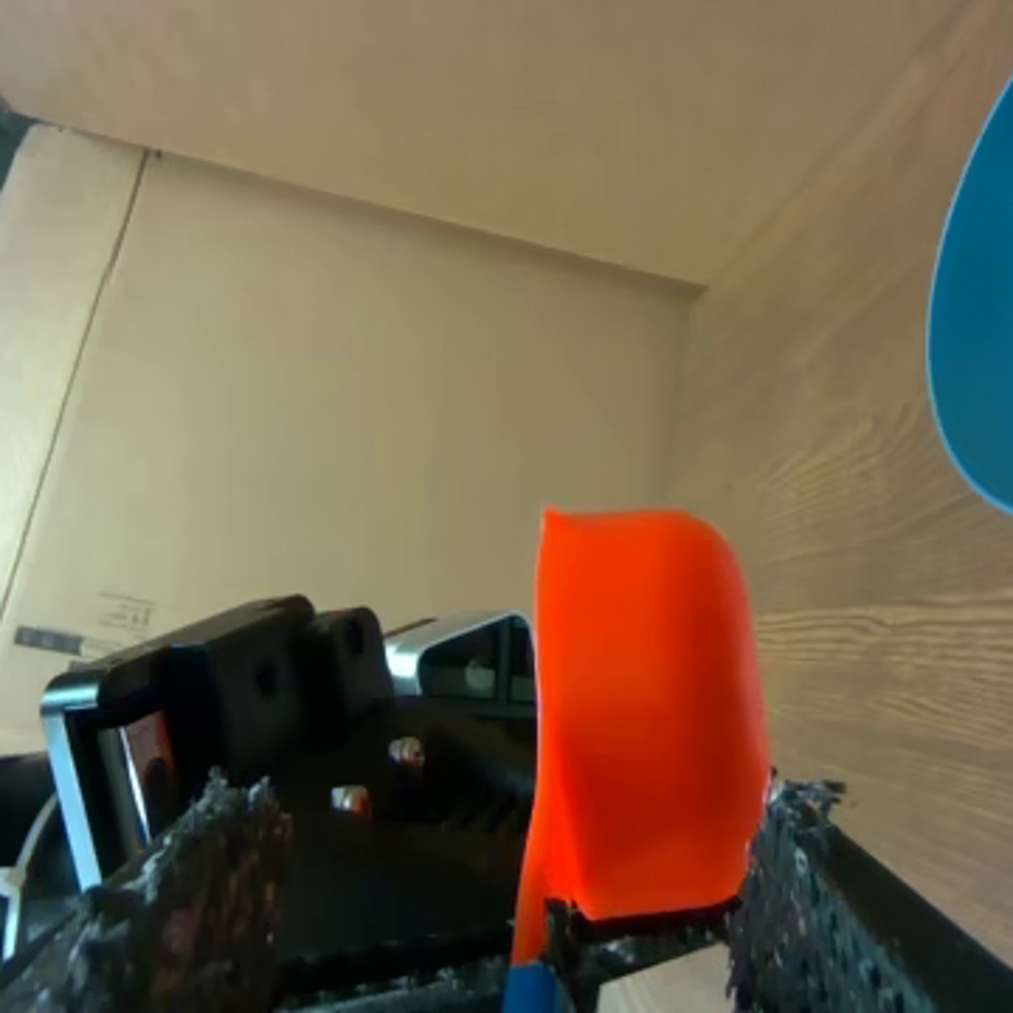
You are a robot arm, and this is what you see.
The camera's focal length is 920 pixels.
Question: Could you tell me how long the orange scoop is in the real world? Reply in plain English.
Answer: End to end, the orange scoop spans about 5.6 centimeters.

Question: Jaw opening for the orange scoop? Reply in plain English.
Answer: The physical width of the orange scoop comes out to 3.2 centimeters.

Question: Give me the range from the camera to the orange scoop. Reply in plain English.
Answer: The distance from the camera to the orange scoop is 12.1 centimeters.

